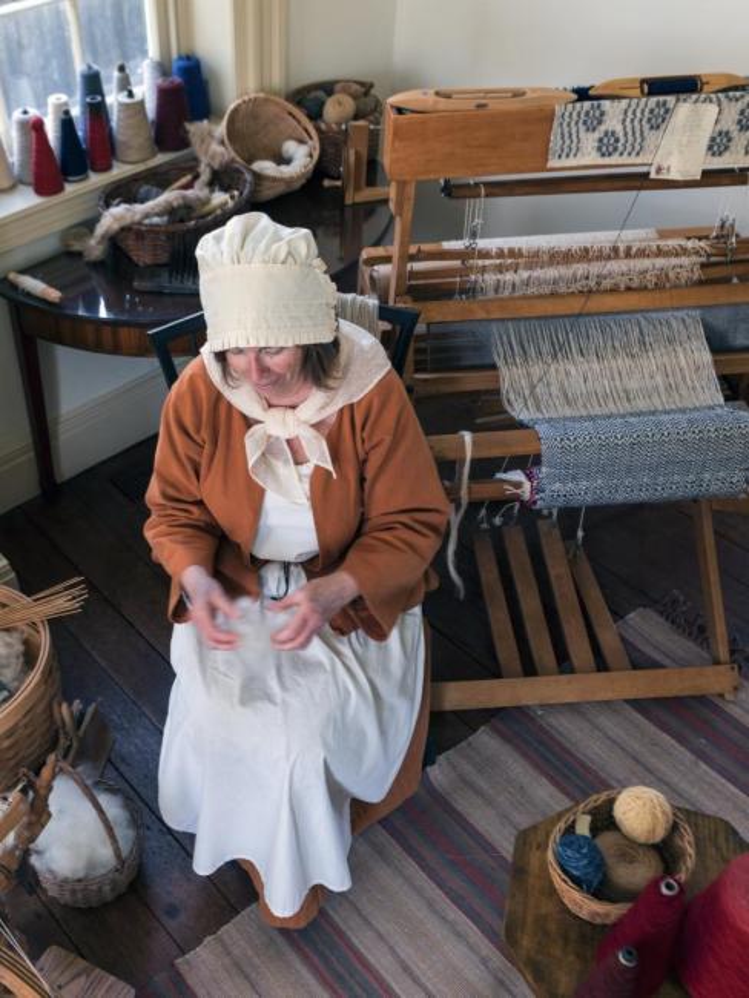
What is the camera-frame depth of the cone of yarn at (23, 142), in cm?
246.9
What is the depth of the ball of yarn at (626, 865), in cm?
160.1
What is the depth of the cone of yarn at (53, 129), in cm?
249.0
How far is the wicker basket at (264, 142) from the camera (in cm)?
273.6
